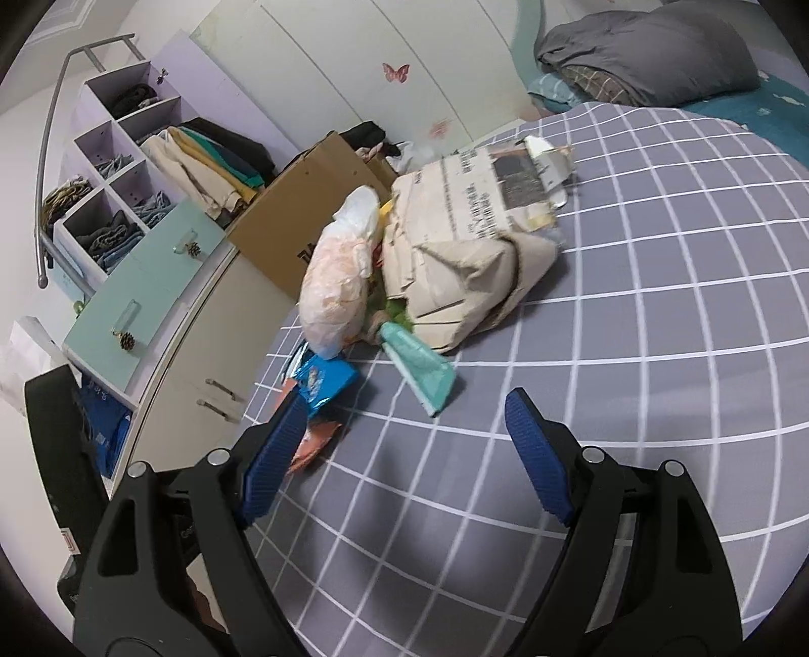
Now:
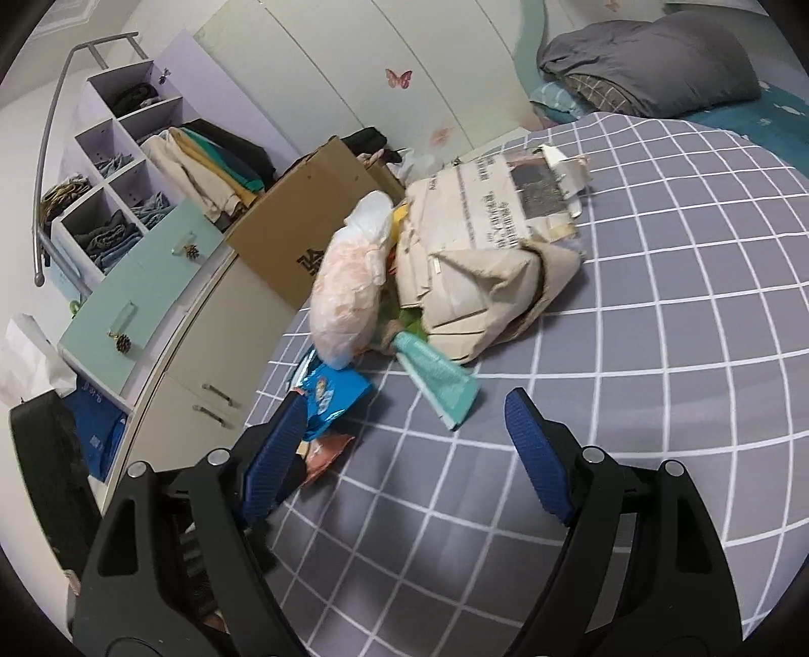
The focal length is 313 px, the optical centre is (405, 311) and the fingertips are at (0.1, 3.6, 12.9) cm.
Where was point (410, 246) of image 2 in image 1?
[395, 239]
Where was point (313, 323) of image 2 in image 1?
[302, 314]
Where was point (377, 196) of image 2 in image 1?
[363, 191]
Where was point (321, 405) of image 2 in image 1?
[311, 394]
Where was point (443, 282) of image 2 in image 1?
[426, 273]
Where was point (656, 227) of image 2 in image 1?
[640, 215]
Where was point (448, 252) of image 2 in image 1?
[430, 244]
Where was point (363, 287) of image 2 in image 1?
[350, 279]
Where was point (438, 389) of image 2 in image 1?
[419, 377]
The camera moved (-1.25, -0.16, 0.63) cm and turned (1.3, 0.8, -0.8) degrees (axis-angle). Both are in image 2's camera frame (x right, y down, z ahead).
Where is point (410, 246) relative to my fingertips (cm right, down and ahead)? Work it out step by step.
In image 1: (395, 239)
Lens distortion: small
With the camera's turn undone = (395, 239) rotated by (-1.3, -0.8, 0.8) degrees = (392, 246)
Shift in x = 392 - 410 = -18 px
Pixels from centre = 392 - 405 = -13 px
Depth = (focal length * move right - pixels from centre * move ahead) / shift = (313 * (-1.25) - (-13) * 0.63) / (-18) = (-391.25 - (-8.19)) / (-18) = -383.06 / (-18) = 21.3 cm
Right of the camera = (x - centre x) * depth / focal length = (410 - 405) * 21.3 / 313 = 0.3 cm
Down from the camera = (y - centre y) * depth / focal length = (246 - 311) * 21.3 / 313 = -4.4 cm
Offset = (right, down, depth) - fingertips = (0.3, -4.4, 21.3) - (0.1, 3.6, 12.9) = (0.2, -8.0, 8.4) cm
Between the fingers? no
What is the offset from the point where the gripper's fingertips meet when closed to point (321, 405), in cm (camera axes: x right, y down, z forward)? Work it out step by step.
In image 1: (311, 394)
Lens distortion: small
With the camera's turn undone = (311, 394) rotated by (-1.3, -0.8, 0.8) degrees = (304, 401)
Shift in x = 304 - 321 = -17 px
Pixels from centre = 304 - 405 = -101 px
Depth = (focal length * move right - pixels from centre * move ahead) / shift = (313 * (-1.25) - (-101) * 0.63) / (-17) = (-391.25 - (-63.63)) / (-17) = -327.62 / (-17) = 19.3 cm
Right of the camera ≈ -5.5 cm
Down from the camera ≈ 6.1 cm
Offset = (right, down, depth) - fingertips = (-5.5, 6.1, 19.3) - (0.1, 3.6, 12.9) = (-5.6, 2.5, 6.4) cm
Between the fingers? no
